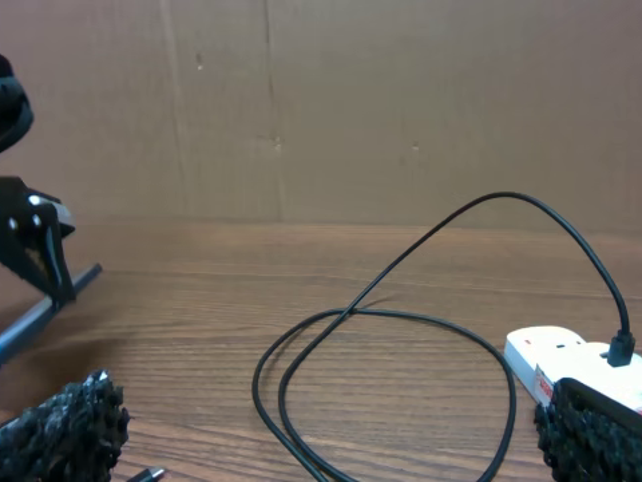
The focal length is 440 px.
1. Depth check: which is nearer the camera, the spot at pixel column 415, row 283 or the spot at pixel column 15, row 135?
the spot at pixel column 15, row 135
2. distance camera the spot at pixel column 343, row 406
13.0in
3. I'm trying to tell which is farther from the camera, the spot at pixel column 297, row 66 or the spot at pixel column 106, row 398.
the spot at pixel column 297, row 66
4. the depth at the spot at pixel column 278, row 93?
23.0in
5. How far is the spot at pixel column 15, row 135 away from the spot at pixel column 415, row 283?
15.7in
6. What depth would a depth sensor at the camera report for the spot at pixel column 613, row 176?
21.5in
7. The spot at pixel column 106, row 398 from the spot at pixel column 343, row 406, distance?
10.5in
